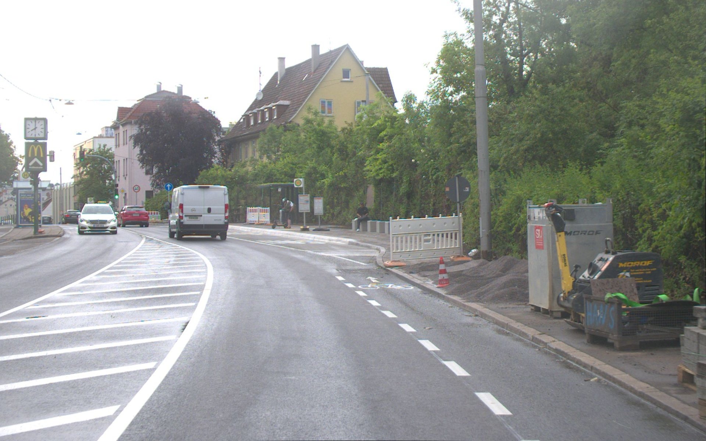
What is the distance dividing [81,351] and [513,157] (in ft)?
61.2

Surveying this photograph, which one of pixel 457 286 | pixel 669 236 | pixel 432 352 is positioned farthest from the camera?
pixel 457 286

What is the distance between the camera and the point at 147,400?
961 centimetres

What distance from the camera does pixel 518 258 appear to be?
76.5 feet

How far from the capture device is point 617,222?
1550 cm

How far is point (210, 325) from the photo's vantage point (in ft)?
51.6

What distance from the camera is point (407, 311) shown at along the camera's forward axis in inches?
711

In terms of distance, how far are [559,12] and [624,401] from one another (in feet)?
104

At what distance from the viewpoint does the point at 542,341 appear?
1379 centimetres

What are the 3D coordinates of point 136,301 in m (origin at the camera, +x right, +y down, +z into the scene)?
(-3.32, 1.31, 19.52)

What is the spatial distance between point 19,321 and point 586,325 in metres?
7.10

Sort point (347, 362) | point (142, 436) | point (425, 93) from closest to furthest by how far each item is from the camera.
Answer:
point (142, 436), point (347, 362), point (425, 93)

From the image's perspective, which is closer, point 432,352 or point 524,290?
point 432,352

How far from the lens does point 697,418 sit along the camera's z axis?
8646mm

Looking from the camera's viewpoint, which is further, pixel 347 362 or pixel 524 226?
pixel 524 226

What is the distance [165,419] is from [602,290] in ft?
19.0

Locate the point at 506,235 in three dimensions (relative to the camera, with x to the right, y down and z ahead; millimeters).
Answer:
(3481, 427, 28137)

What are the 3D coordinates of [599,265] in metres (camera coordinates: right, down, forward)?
(3.06, 0.60, 15.46)

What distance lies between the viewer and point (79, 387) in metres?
10.2

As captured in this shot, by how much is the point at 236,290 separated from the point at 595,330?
9.09 metres

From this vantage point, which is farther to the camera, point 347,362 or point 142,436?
point 347,362

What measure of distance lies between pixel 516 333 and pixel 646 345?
3321mm

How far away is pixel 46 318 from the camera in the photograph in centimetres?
1635
